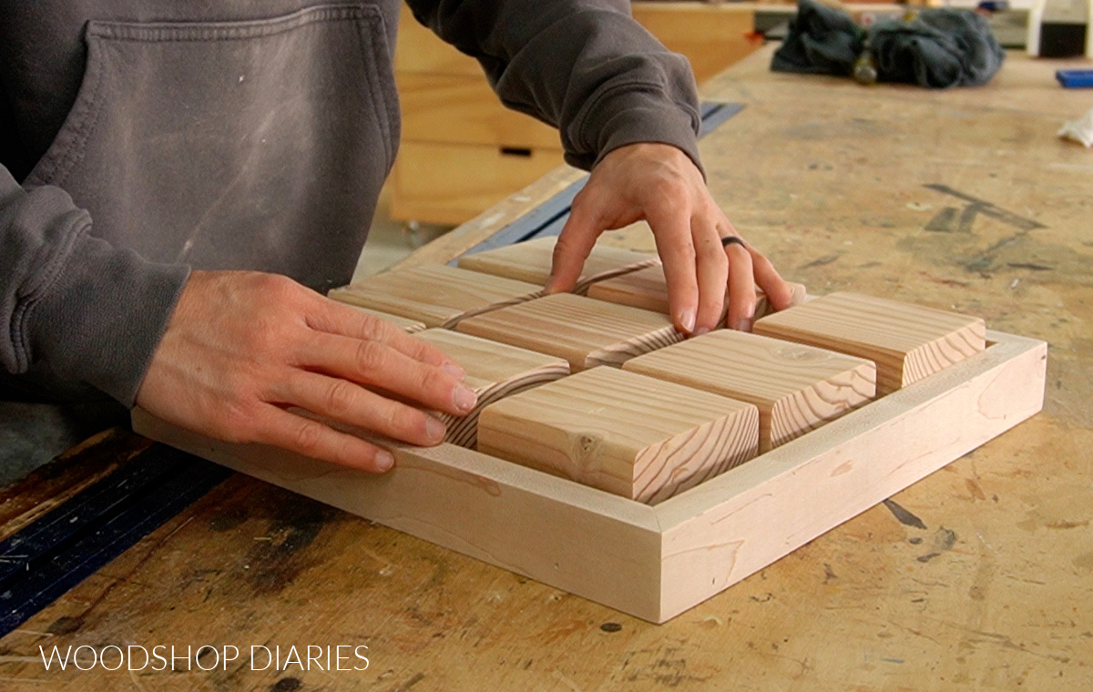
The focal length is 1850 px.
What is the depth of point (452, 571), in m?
0.831
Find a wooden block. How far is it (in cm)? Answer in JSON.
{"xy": [621, 433], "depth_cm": 82.3}
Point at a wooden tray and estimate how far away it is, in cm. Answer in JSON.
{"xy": [684, 522], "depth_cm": 78.3}
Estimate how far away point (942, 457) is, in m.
0.926
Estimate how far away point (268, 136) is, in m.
1.152
